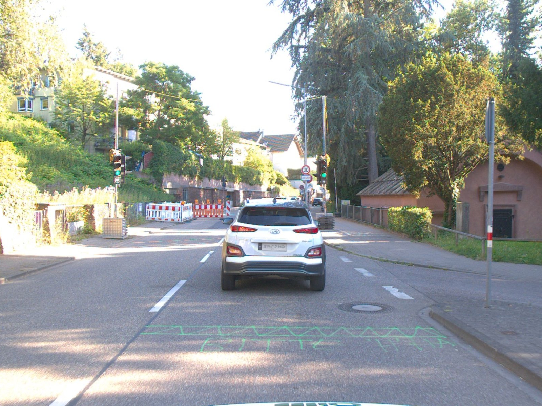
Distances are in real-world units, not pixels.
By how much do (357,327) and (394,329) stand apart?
1.50 feet

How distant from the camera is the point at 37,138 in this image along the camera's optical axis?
46217 mm

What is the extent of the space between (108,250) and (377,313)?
40.8 feet

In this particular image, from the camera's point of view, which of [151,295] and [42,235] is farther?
[42,235]

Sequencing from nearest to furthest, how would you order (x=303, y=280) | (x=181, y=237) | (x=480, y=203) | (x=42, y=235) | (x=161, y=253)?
(x=303, y=280) → (x=161, y=253) → (x=42, y=235) → (x=181, y=237) → (x=480, y=203)

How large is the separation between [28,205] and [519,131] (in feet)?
48.0

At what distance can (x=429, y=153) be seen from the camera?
20203 mm

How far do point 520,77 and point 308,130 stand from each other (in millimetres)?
23475

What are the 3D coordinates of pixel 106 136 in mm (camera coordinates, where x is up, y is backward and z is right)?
(6470, -56137, -16747)

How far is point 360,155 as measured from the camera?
45256 millimetres

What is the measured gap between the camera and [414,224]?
20357 millimetres

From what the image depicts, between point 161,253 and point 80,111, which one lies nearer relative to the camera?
point 161,253

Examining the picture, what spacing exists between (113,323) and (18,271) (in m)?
6.28

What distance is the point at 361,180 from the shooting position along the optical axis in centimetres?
4693

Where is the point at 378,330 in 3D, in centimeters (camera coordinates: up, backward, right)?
(-150, -669, 132)

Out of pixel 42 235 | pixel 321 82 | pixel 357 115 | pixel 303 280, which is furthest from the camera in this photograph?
pixel 321 82

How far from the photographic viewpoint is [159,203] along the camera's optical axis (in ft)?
129

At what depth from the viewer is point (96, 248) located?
18.4 m

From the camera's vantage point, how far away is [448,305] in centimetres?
781

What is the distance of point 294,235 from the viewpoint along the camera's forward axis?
343 inches

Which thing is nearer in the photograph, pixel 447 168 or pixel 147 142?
pixel 447 168

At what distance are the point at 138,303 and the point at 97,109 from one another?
2011 inches

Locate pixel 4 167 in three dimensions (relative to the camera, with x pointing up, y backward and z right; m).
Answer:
(0.95, -15.53, -7.44)
